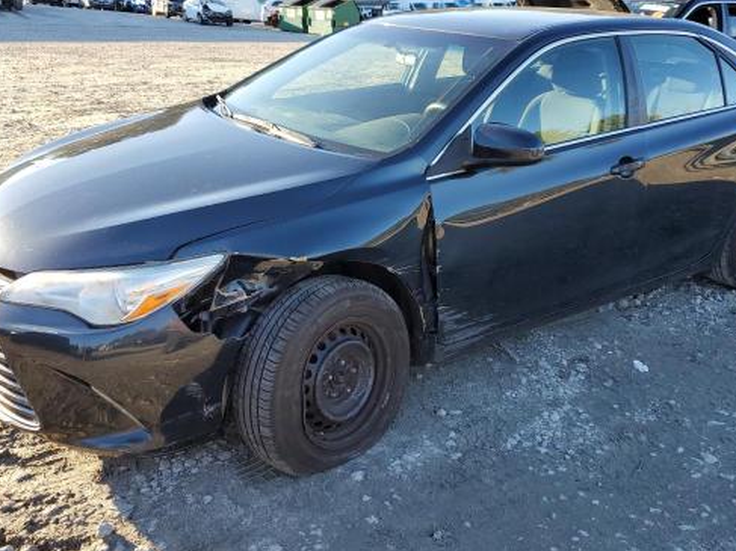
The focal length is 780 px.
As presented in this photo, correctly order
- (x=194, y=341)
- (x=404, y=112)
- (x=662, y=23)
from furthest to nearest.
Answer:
(x=662, y=23) → (x=404, y=112) → (x=194, y=341)

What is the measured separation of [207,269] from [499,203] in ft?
4.33

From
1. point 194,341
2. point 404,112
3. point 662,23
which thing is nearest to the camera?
point 194,341

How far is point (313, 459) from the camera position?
2.95 meters

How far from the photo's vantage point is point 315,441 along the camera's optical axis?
295 cm

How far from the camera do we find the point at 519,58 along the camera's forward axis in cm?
344

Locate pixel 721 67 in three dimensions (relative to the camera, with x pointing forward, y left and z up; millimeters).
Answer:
(4408, -2045, 1206)

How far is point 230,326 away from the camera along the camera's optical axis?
2670 mm

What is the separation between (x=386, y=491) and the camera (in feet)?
9.71

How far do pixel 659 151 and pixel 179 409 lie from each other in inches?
105

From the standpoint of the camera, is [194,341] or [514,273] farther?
[514,273]

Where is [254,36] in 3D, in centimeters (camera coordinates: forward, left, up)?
(3005, 437, 922)

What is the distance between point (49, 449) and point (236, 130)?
1.55 m

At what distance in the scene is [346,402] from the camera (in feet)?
9.93

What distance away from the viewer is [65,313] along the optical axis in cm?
252

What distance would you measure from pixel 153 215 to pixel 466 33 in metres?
1.86

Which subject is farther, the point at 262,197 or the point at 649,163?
the point at 649,163

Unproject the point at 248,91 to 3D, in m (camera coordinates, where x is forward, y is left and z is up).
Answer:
(4.11, 0.63, 0.97)

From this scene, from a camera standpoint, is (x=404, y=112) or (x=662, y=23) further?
(x=662, y=23)

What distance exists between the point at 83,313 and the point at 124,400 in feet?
1.04

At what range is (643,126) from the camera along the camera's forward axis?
12.7ft

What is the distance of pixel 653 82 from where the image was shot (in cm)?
395

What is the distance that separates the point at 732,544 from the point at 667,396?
40.3 inches
